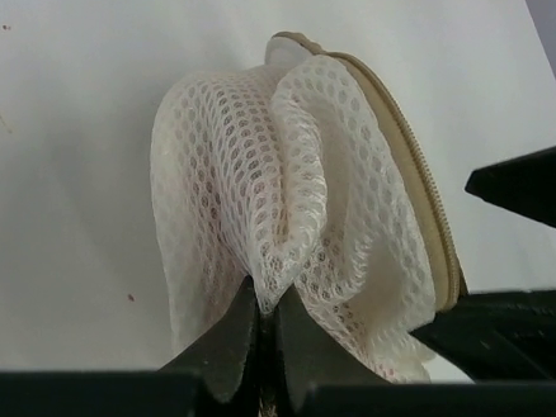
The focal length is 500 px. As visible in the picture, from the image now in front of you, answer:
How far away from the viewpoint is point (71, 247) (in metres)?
0.222

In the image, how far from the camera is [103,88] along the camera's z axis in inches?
9.78

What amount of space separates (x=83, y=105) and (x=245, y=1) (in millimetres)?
134

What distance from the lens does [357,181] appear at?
14.1 cm

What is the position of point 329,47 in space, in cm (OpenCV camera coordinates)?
(3.6, -11.4, 35.6)

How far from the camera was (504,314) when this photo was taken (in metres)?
0.141

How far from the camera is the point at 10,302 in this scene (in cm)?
20.3

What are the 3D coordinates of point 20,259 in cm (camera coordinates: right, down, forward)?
(-11.0, 2.2, 20.9)

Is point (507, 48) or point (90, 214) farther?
point (507, 48)

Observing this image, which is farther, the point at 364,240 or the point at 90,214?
the point at 90,214

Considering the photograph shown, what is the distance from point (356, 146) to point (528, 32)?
0.529m

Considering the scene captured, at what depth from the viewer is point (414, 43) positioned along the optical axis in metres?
0.421

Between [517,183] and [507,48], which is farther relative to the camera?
[507,48]

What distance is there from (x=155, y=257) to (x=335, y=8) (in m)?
0.236

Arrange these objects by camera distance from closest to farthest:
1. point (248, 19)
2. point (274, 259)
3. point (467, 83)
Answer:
point (274, 259), point (248, 19), point (467, 83)

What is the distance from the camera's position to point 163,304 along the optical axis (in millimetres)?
241

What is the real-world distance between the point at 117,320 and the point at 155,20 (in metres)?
0.162

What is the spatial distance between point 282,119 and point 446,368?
27.9 cm

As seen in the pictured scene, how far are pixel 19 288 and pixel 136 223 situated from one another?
60 millimetres

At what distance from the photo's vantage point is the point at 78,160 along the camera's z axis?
0.764 feet

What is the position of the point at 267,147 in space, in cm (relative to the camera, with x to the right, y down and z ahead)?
(-0.3, -1.7, 14.0)

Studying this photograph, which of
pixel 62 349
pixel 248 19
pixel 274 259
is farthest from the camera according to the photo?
pixel 248 19

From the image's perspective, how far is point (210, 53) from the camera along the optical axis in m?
0.292
